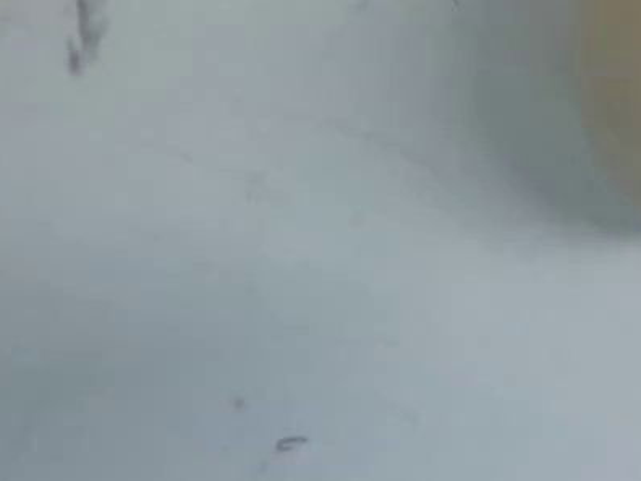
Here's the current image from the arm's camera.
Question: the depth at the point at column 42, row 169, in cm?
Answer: Approx. 20.3cm

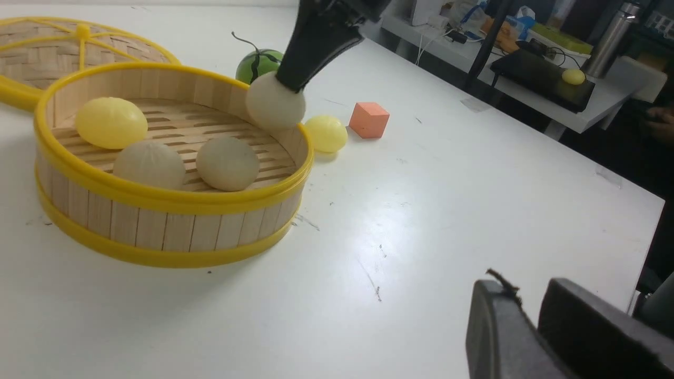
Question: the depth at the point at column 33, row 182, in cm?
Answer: Approx. 38.2cm

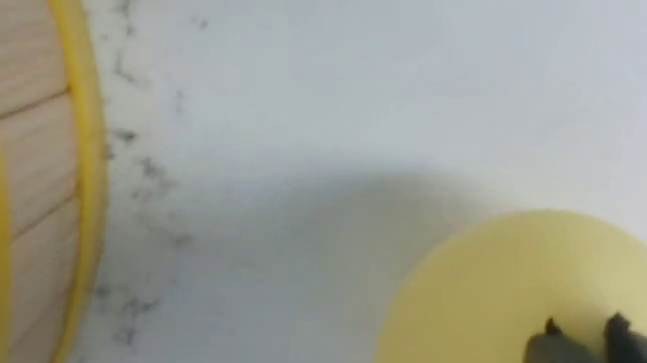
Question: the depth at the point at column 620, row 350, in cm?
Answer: Approx. 10.8cm

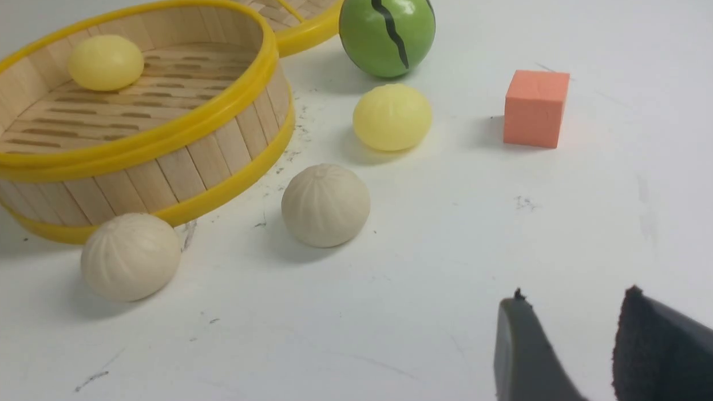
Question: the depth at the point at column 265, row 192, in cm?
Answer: Approx. 34.6cm

